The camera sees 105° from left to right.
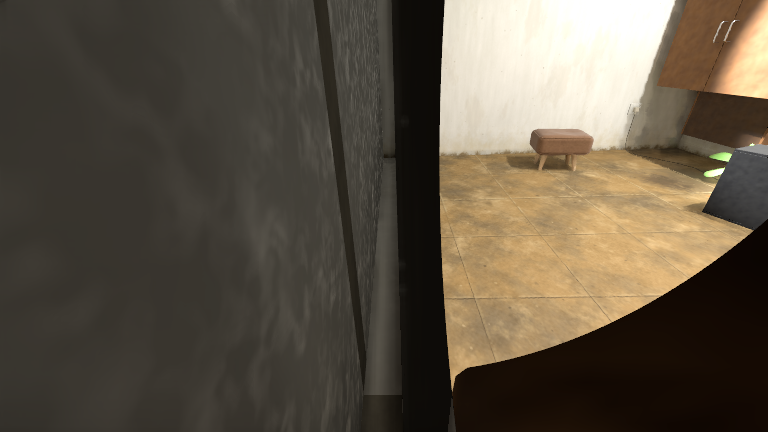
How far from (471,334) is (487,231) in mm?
634

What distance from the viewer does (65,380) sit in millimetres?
86

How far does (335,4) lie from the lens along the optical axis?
1.699 ft

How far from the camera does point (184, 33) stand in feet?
0.456

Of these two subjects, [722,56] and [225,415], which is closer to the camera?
[225,415]

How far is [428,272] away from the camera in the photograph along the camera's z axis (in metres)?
0.028

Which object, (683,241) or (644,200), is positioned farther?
(644,200)

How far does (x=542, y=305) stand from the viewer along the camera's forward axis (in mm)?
1004

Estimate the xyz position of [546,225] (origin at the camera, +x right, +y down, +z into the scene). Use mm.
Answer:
(797, 47, 1454)

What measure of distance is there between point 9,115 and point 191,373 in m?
0.117

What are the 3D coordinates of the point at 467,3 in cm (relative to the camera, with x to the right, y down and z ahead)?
(56.3, -143.2, 199.6)

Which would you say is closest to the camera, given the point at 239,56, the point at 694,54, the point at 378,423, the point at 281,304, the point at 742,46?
the point at 239,56

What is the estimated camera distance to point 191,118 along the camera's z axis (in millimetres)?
142

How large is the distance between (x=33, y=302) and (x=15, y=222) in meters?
0.022

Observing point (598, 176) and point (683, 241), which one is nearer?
point (683, 241)

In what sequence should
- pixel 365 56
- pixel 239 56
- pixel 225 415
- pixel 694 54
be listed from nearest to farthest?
pixel 225 415 → pixel 239 56 → pixel 365 56 → pixel 694 54

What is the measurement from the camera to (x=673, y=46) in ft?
6.495

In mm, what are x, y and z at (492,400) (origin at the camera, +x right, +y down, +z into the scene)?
(7, 12, 19)

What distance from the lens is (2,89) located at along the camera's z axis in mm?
74

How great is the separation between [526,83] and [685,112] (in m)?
1.278

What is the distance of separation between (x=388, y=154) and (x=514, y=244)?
1.454 meters

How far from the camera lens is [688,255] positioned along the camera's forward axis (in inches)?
47.40

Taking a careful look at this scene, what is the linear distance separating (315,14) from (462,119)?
2.161 meters
